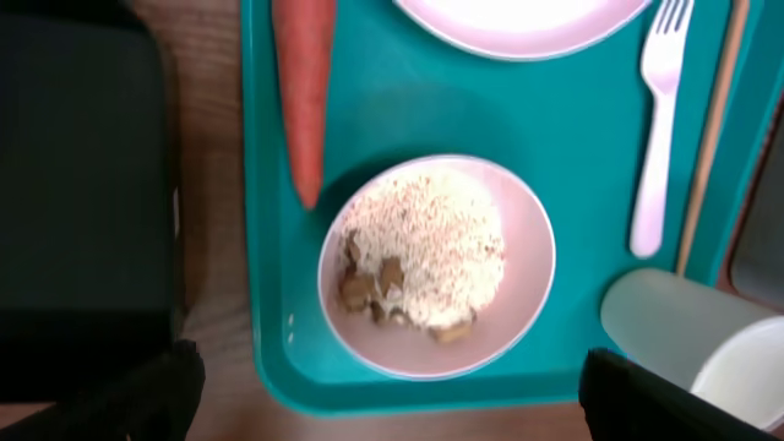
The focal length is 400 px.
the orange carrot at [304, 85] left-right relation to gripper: Left.
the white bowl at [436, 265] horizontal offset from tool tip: 2.5 cm to the right.
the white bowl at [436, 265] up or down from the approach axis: Down.
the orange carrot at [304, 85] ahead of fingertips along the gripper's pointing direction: 12.2 cm.
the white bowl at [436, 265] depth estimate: 22.1 cm.
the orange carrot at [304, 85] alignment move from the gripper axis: 4.1 cm to the left / 4.8 cm up.
